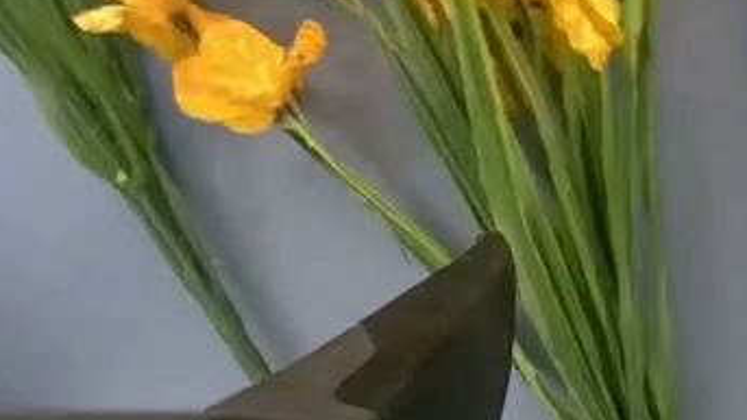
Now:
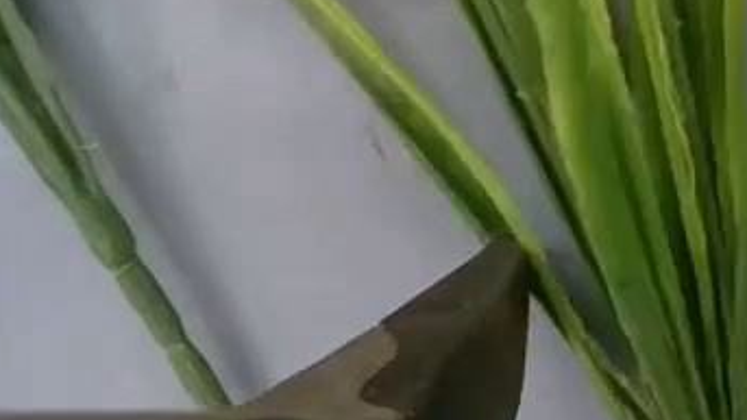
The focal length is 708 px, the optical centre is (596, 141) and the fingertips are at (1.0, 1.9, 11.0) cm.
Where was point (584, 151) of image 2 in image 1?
[522, 254]
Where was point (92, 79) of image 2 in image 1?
[216, 221]
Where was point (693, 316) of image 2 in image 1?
[601, 349]
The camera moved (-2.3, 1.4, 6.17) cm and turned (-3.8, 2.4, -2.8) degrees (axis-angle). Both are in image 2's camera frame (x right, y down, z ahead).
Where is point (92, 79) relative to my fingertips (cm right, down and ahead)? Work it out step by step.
Match in image 1: (216, 221)
Lens distortion: small
With the camera's turn undone = (216, 221) rotated by (3.8, -2.4, 2.8) degrees = (176, 155)
Shift in x = 176 - 92 = 84 px
Pixels from centre = 176 - 596 = -420 px
Depth = (focal length * move right - pixels from centre * move ahead) / shift = (708 * (-2.3) - (-420) * 6.17) / 84 = (-1628.4 - (-2591.4)) / 84 = 963 / 84 = 11.5 cm
Right of the camera = (x - centre x) * depth / focal length = (92 - 596) * 11.5 / 708 = -8.2 cm
Down from the camera = (y - centre y) * depth / focal length = (79 - 141) * 11.5 / 708 = -1.0 cm
Offset = (right, down, depth) - fingertips = (-8.2, -1.0, 11.5) - (1.0, 1.9, 11.0) = (-9.2, -2.9, 0.5) cm
Between the fingers? no
